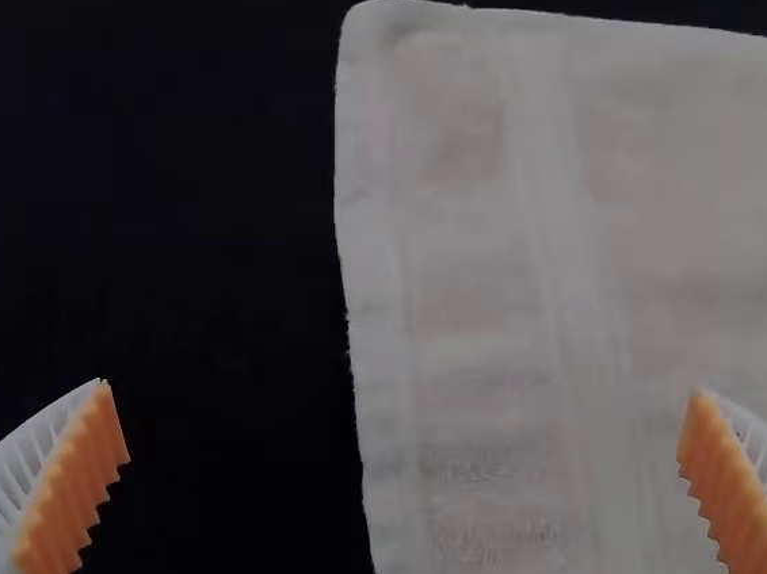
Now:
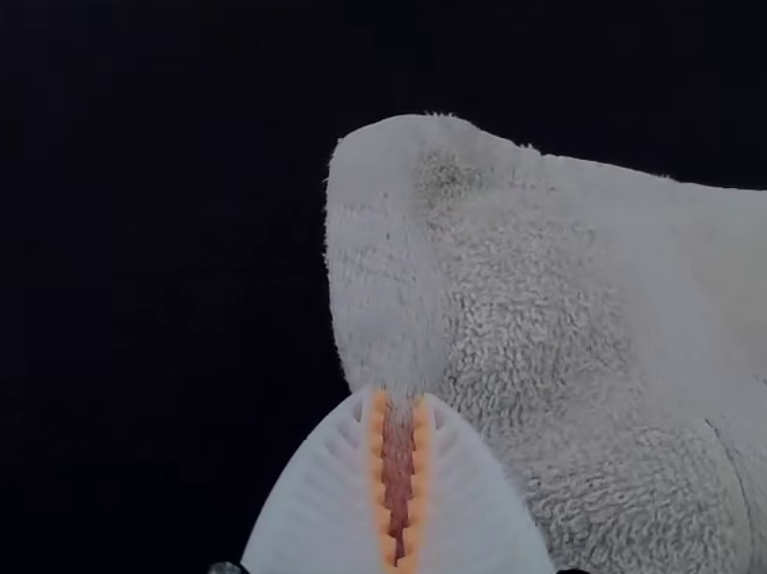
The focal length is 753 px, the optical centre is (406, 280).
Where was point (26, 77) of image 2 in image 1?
out of view
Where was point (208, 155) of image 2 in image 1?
[290, 46]
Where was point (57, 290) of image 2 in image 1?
[135, 130]
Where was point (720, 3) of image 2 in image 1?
[751, 14]
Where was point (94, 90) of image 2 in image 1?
out of view
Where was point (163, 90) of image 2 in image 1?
out of view
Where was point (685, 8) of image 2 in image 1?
[718, 12]
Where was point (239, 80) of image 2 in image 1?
out of view
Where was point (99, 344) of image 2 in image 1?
[165, 177]
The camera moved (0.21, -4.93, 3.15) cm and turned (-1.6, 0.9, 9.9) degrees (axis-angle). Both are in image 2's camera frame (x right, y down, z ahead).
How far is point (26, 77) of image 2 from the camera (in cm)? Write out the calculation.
In image 1: out of view, so can't triangulate
Estimated depth ≈ 27.6 cm
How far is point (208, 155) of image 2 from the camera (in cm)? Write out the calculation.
In image 1: (290, 46)
Lens distortion: too large to triangulate
Estimated depth ≈ 25.6 cm
